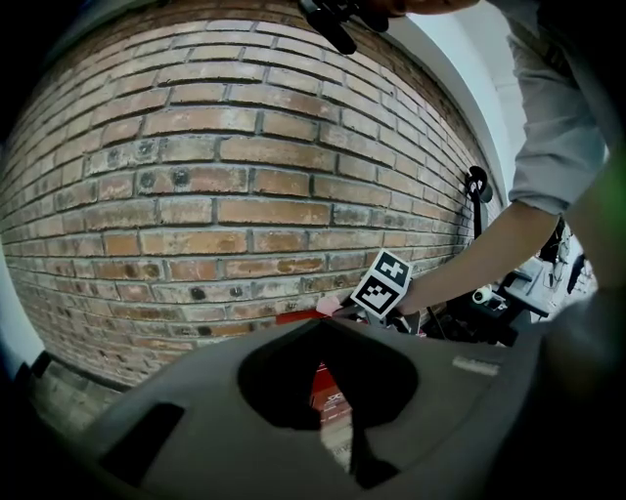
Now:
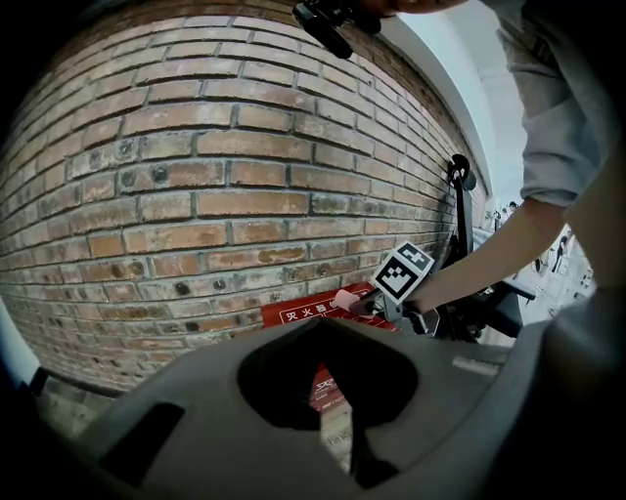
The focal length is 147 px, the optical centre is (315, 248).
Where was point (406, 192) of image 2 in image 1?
[425, 205]
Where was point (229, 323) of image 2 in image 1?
[242, 330]
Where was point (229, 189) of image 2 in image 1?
[251, 197]
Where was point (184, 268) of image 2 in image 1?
[201, 273]
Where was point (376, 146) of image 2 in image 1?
[397, 158]
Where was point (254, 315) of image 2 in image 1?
[268, 323]
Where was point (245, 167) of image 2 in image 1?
[269, 175]
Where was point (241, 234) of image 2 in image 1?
[261, 243]
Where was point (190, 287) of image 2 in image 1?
[206, 292]
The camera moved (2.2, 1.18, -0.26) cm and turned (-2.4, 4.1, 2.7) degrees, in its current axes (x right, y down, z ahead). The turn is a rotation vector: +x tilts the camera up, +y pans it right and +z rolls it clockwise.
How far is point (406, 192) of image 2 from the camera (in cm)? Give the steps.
In image 1: (425, 205)
Lens distortion: too large to triangulate
Depth by eye ≈ 48.6 cm
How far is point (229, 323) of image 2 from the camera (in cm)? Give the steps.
In image 1: (242, 330)
Lens distortion: too large to triangulate
Depth by eye ≈ 33.5 cm
